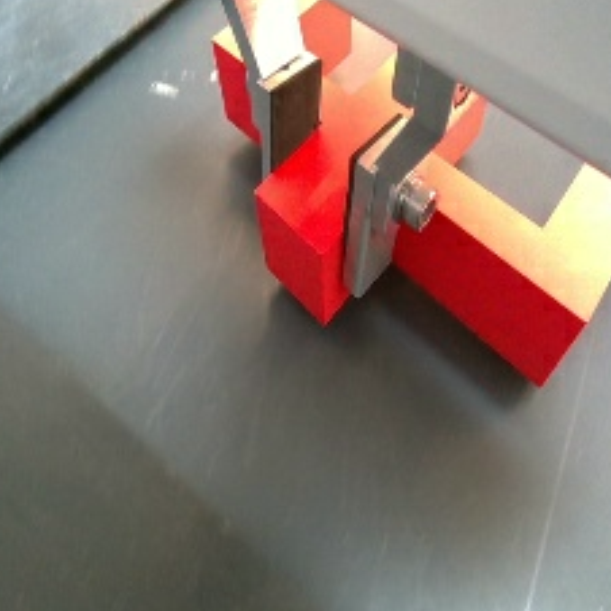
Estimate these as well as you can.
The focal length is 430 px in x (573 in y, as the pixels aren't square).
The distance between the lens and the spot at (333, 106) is 5.9 inches.
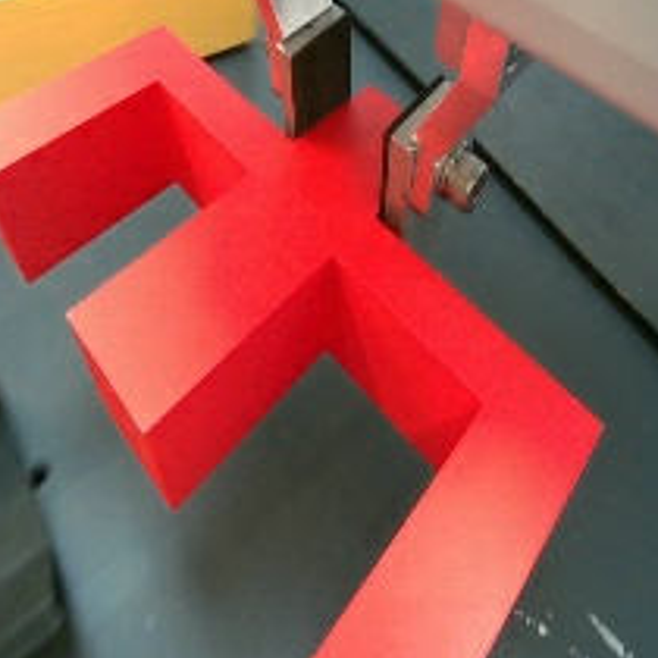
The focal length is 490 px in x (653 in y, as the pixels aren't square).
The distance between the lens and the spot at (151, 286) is 4.6 inches.
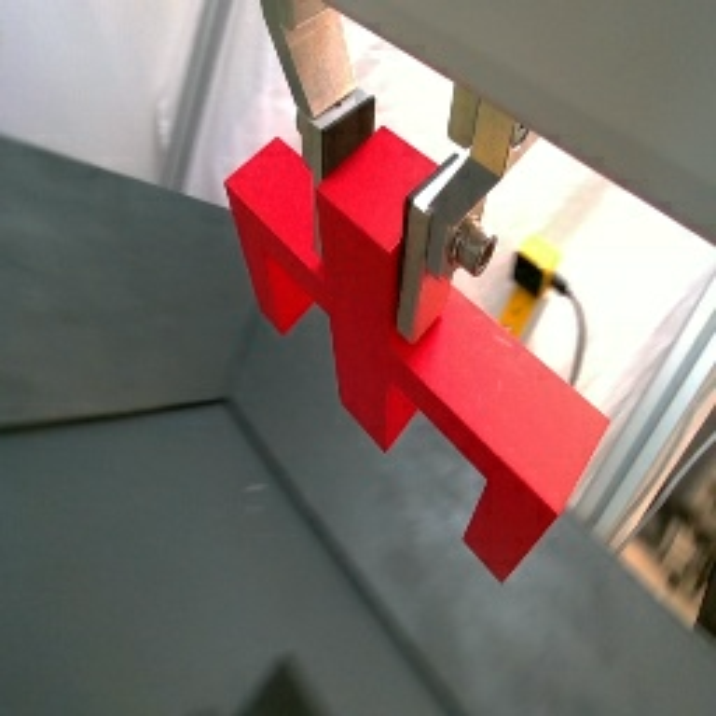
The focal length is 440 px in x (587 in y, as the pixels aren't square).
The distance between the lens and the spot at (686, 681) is 15.5 inches.
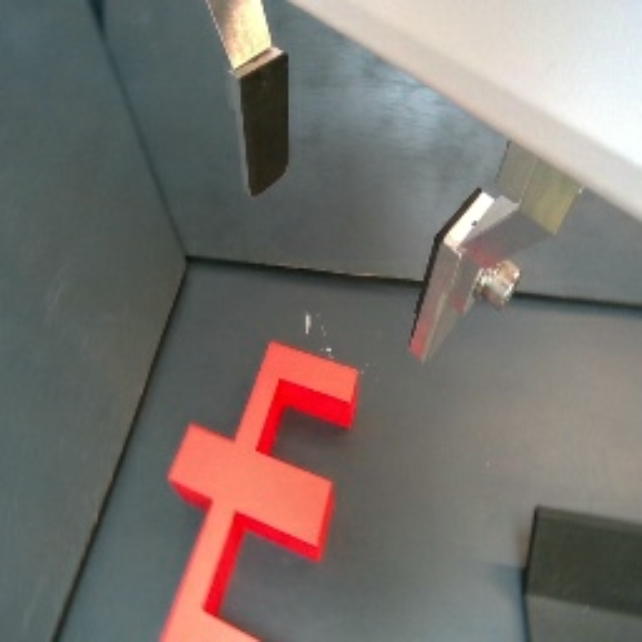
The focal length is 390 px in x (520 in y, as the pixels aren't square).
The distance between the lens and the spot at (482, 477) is 10.4 inches.
